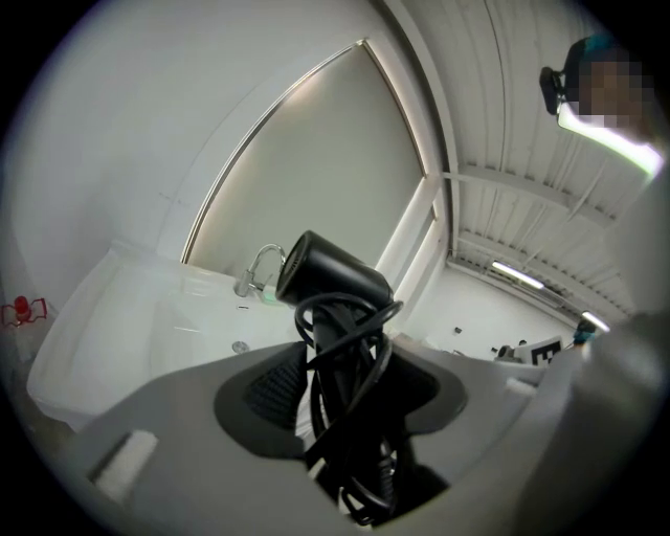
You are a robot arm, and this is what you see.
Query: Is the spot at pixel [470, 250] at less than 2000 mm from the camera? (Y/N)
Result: N
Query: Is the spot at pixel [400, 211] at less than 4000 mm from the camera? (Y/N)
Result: Y
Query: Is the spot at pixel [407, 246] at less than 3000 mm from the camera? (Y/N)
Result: Y
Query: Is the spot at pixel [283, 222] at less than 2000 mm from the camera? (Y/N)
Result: Y
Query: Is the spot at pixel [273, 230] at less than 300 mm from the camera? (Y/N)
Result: N
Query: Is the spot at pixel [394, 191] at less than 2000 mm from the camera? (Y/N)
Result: Y
